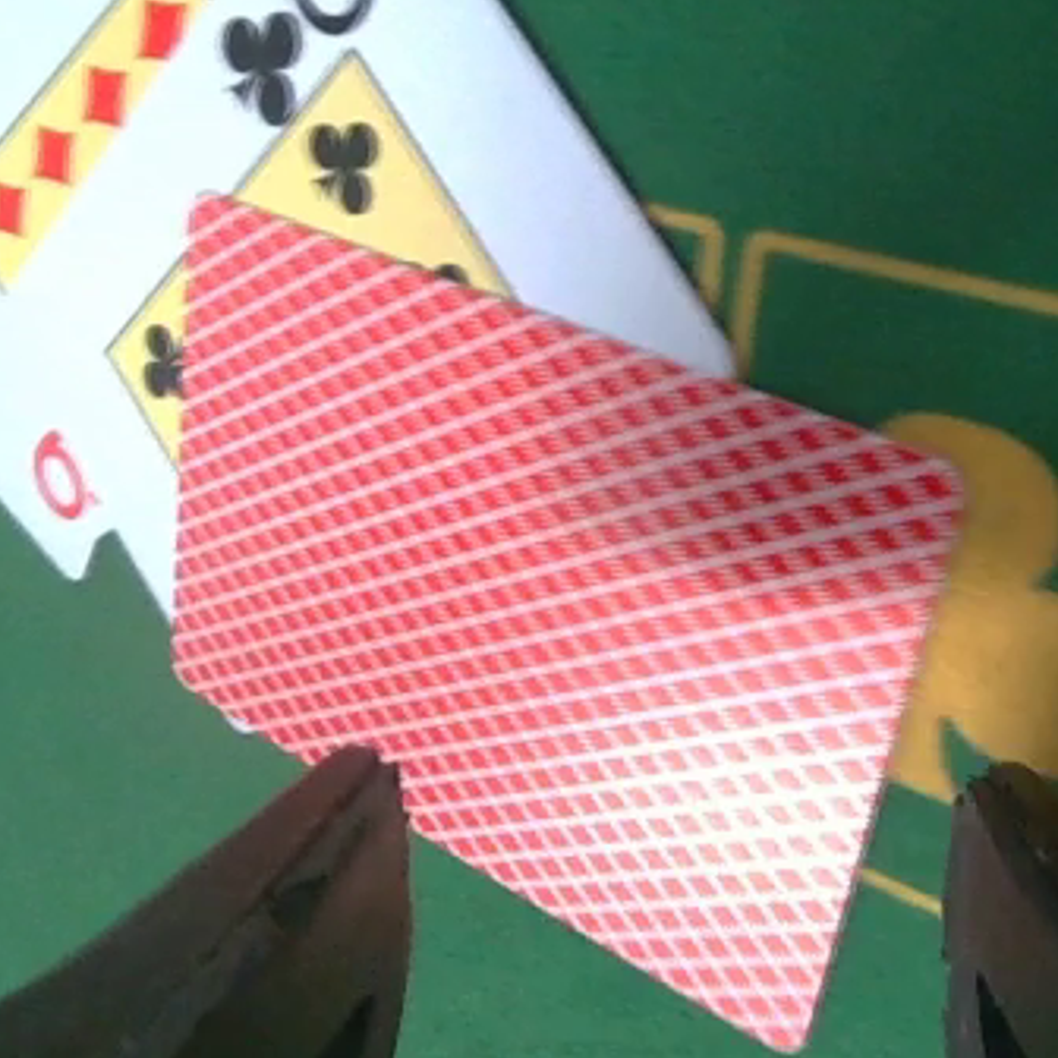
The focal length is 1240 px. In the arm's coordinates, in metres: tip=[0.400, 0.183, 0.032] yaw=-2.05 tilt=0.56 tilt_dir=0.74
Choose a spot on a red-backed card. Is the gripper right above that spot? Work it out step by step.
Red-backed card: at (599, 580)
Spot straight below the gripper: (783, 731)
Offset right in the picture: about -0.019 m
Offset up in the picture: about 0.010 m
Picture right, in the arm's axes = (cos(yaw), sin(yaw)) = (cos(-2.05), sin(-2.05)) = (-0.461, -0.887)
Picture up, in the arm's axes = (-sin(yaw), cos(yaw)) = (0.887, -0.461)
Move = offset right * picture right + offset up * picture up = -0.019 * (-0.461, -0.887) + 0.010 * (0.887, -0.461) = (0.018, 0.012) m
Goal = tip + move = (0.400, 0.183) + (0.018, 0.012) = (0.418, 0.195) m
Distance to move = sqrt(0.018^2 + 0.012^2) = 0.022 m
Lined up (within 0.02 m)? 0.022 >= 0.02, so no
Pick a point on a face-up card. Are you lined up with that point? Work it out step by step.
Face-up card: at (354, 89)
Spot straight below the gripper: (783, 731)
Offset right in the picture: about -0.047 m
Offset up in the picture: about 0.054 m
Picture right, in the arm's axes = (cos(yaw), sin(yaw)) = (cos(-2.05), sin(-2.05)) = (-0.461, -0.887)
Picture up, in the arm's axes = (-sin(yaw), cos(yaw)) = (0.887, -0.461)
Move = offset right * picture right + offset up * picture up = -0.047 * (-0.461, -0.887) + 0.054 * (0.887, -0.461) = (0.070, 0.017) m
Goal = tip + move = (0.400, 0.183) + (0.070, 0.017) = (0.470, 0.200) m
Distance to move = sqrt(0.070^2 + 0.017^2) = 0.072 m
Lined up (within 0.02 m)? 0.072 >= 0.02, so no
